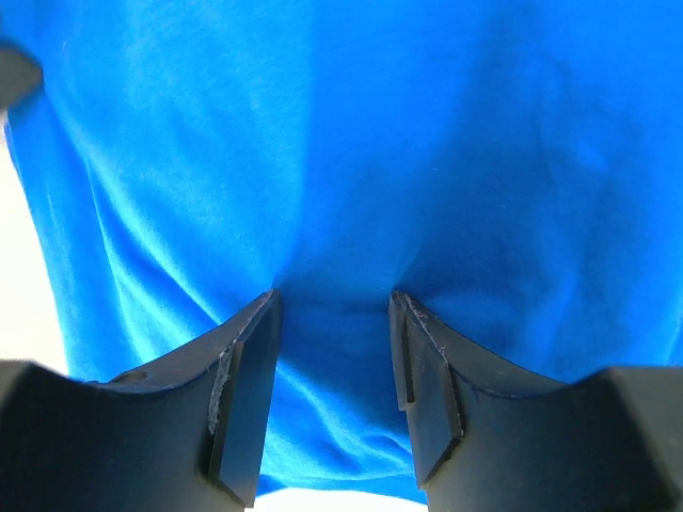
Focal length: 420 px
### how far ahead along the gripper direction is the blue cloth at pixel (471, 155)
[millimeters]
Approx. 23 millimeters.

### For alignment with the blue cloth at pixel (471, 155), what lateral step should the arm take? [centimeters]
Right: 4.2 centimeters.

